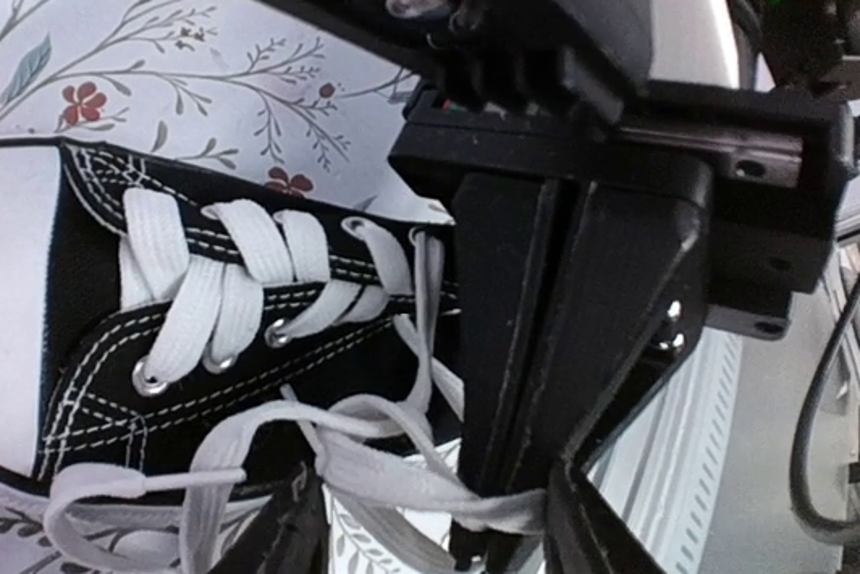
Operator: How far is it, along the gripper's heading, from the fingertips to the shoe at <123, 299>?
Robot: 1.9 centimeters
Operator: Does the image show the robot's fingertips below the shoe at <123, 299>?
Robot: yes
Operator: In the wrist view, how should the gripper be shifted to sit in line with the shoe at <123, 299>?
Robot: 6.3 centimeters to the left, 2.9 centimeters up
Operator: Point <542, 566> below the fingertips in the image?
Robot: yes
